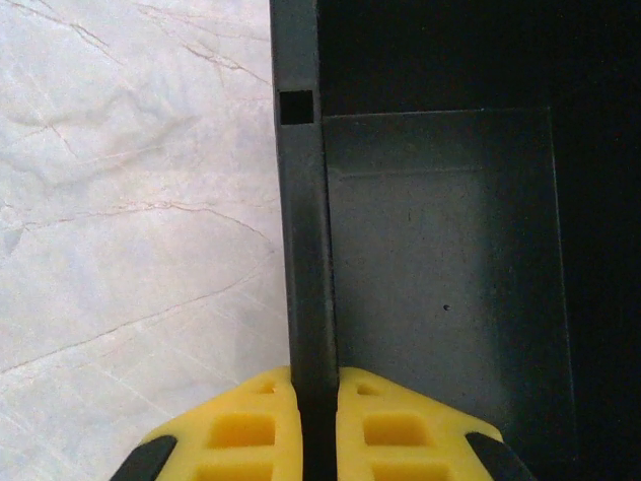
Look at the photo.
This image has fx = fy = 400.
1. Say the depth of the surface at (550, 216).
154 mm.
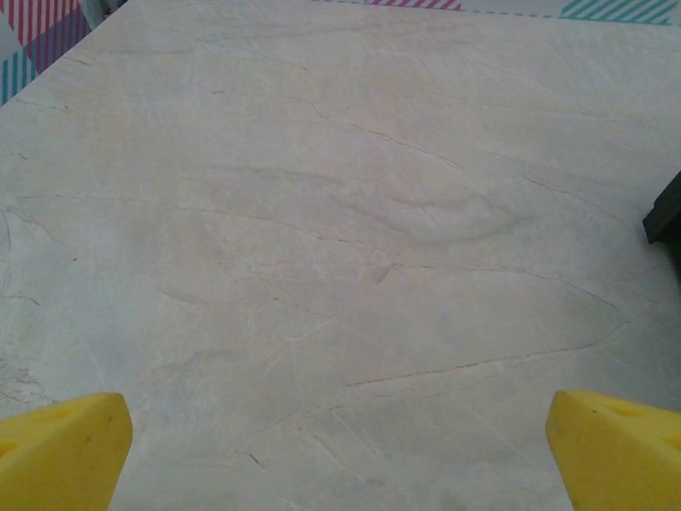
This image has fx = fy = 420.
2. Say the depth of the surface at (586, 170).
226 mm.
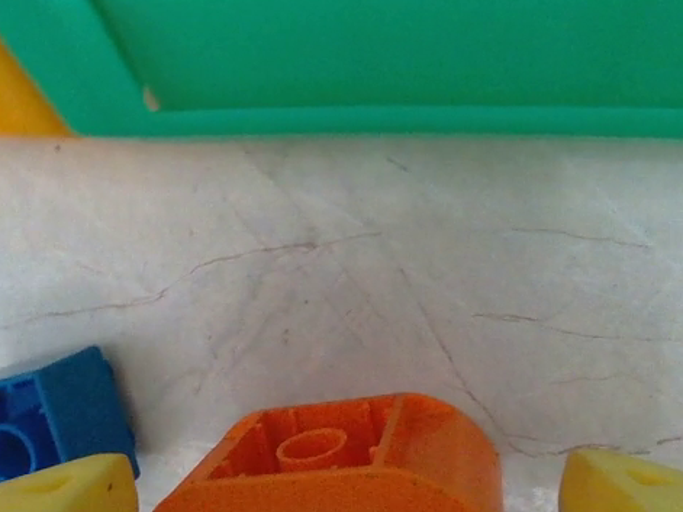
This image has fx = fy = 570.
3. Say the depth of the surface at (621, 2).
61 mm.
